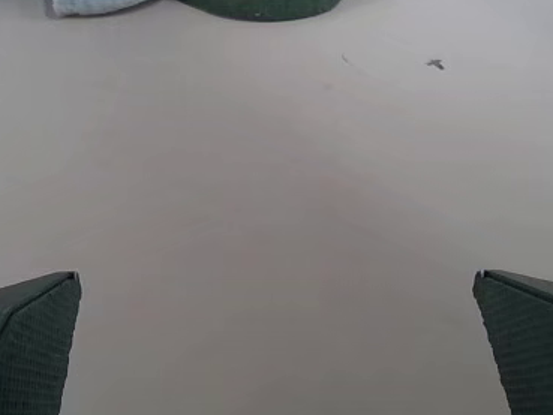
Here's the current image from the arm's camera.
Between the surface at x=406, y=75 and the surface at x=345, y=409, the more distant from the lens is the surface at x=406, y=75.
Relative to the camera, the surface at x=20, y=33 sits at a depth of 25.0 cm.
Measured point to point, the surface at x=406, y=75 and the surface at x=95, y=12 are 14.2 cm apart.
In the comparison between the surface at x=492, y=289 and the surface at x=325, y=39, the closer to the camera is the surface at x=492, y=289.
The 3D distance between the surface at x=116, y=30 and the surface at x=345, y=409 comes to 19.8 cm.
